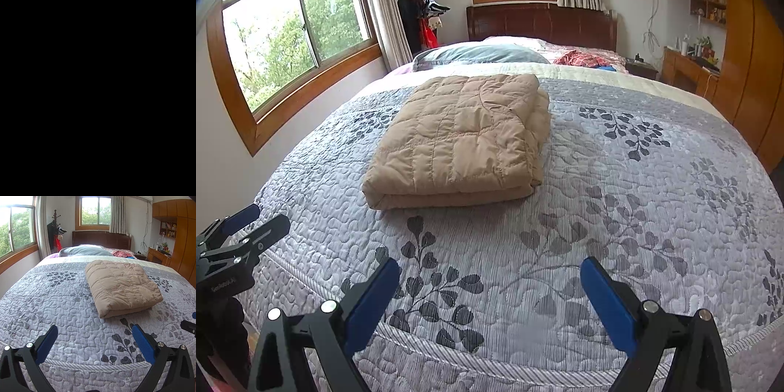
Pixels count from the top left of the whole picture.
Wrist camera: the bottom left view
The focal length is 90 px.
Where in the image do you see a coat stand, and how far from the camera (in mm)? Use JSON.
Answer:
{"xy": [56, 230], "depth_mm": 1671}

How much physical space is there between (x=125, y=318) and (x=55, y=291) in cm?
29.6

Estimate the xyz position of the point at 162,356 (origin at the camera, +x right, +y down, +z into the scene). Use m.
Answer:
(0.052, 0.048, 0.046)

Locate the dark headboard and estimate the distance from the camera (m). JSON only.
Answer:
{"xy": [101, 239], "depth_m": 2.380}

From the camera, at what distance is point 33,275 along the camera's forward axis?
0.489 metres

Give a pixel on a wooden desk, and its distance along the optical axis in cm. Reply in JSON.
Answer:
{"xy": [158, 256], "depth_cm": 208.7}

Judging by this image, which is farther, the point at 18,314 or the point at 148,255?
the point at 148,255

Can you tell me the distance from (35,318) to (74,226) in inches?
113.53

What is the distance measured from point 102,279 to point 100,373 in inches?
10.69

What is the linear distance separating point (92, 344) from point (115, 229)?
9.348 ft

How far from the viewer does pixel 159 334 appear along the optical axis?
0.227m

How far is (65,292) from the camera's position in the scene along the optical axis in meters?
0.359

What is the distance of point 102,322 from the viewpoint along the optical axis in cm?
26.3

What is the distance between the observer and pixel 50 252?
1.782m

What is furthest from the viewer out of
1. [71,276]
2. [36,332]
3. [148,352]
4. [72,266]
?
[72,266]

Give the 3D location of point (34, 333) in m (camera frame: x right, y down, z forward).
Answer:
(-0.188, 0.116, 0.211)

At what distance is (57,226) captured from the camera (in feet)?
5.452

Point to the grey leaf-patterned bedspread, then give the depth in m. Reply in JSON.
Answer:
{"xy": [49, 301], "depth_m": 0.318}

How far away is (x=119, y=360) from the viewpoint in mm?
175

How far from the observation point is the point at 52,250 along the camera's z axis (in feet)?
6.123

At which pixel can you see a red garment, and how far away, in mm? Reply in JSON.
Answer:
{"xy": [122, 253], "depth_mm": 1654}

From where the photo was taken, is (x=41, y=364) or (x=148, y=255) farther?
(x=148, y=255)
